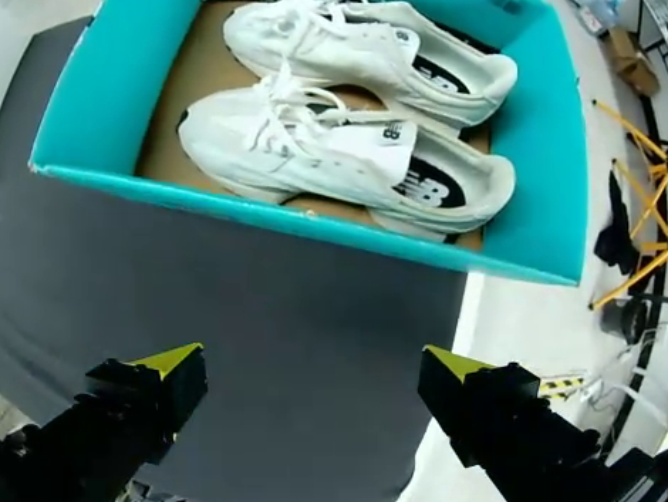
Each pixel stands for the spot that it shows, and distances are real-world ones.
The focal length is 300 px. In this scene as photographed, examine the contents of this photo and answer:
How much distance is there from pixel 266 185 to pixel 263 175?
0.052 ft

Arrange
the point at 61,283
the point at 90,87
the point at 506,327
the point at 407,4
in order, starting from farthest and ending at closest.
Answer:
the point at 506,327 > the point at 61,283 > the point at 407,4 > the point at 90,87

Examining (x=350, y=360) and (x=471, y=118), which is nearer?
(x=471, y=118)

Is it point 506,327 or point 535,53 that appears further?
point 506,327

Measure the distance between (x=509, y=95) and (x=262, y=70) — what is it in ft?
0.903

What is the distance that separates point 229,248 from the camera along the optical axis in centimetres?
29.0

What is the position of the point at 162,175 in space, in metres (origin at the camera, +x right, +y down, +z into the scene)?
(-0.179, -0.079, 0.273)

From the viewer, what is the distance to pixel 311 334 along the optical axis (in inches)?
11.81

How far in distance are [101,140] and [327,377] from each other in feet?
1.066

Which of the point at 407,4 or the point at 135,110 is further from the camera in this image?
the point at 135,110

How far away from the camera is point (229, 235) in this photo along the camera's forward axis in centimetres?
29.0

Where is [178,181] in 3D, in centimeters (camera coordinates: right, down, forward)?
(-16.0, -7.2, 27.6)

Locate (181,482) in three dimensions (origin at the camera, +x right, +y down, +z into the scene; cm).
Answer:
(-20.4, 32.6, 28.5)

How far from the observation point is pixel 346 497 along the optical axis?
0.309m

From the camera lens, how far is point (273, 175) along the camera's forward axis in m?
0.219

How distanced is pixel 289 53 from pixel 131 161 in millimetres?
195

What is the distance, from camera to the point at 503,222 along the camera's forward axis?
27.0cm

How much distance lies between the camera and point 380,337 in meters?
0.307

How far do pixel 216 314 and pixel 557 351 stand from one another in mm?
1670

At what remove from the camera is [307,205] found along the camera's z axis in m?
0.288

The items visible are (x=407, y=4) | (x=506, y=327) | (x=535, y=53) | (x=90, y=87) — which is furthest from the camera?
(x=506, y=327)

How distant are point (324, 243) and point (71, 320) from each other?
338 mm

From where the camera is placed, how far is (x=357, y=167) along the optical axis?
18.7 centimetres
